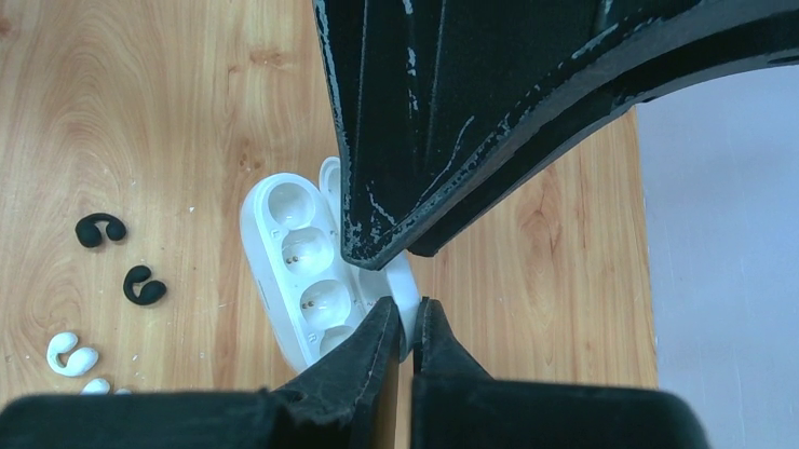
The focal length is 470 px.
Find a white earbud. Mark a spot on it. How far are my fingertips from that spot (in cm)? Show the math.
Where the fingertips would meet: at (402, 312), depth ≈ 14.9 cm
White earbud: at (83, 358), depth ≈ 28.4 cm
Ahead = object depth - fingertip depth = 28.4 - 14.9 = 13.5 cm
Right of the fingertips ≈ -20.3 cm
Down from the fingertips ≈ 4.5 cm
Distance = √(ahead² + right² + down²) = √(13.5² + (-20.3)² + 4.5²) = 24.8 cm
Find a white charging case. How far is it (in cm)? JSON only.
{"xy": [319, 291], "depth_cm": 14.0}
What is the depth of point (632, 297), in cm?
50.4
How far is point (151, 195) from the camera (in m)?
0.322
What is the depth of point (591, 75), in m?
0.081
